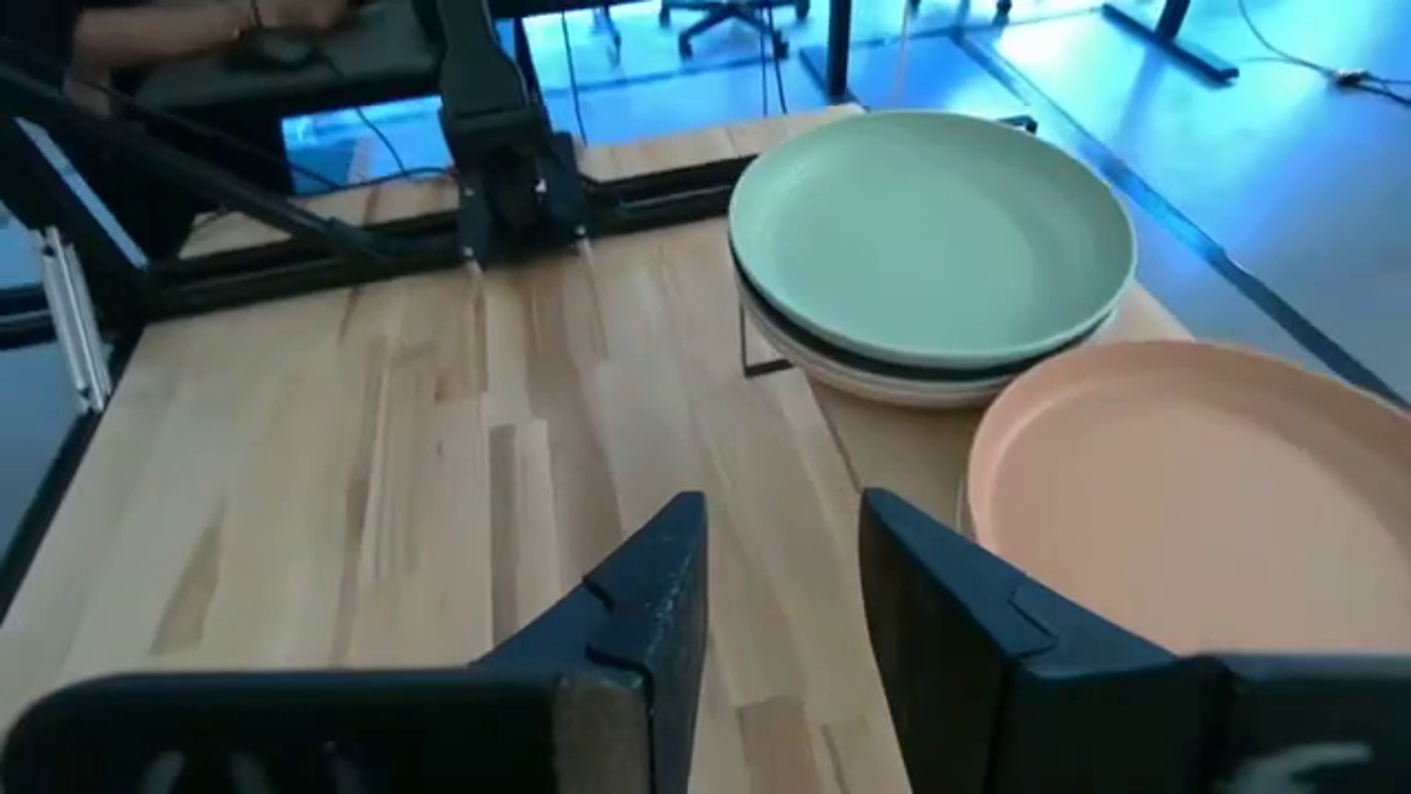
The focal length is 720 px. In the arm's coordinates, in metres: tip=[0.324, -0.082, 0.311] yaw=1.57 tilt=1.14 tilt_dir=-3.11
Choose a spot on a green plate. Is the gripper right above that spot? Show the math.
Green plate: pixel (933, 241)
Spot straight below the gripper: below the picture
Offset right in the picture ≈ 0.098 m
Offset up in the picture ≈ 0.272 m
Picture right, in the arm's axes = (cos(yaw), sin(yaw)) = (cos(1.57), sin(1.57)) = (0.001, 1.000)
Picture up, in the arm's axes = (-sin(yaw), cos(yaw)) = (-1.000, 0.001)
Move = offset right * picture right + offset up * picture up = 0.098 * (0.001, 1.000) + 0.272 * (-1.000, 0.001) = (-0.272, 0.098) m
Goal = tip + move = (0.324, -0.082) + (-0.272, 0.098) = (0.052, 0.016) m
Distance to move = sqrt((-0.272)^2 + 0.098^2) = 0.289 m
Lined up (within 0.02 m)? 0.289 >= 0.02, so no
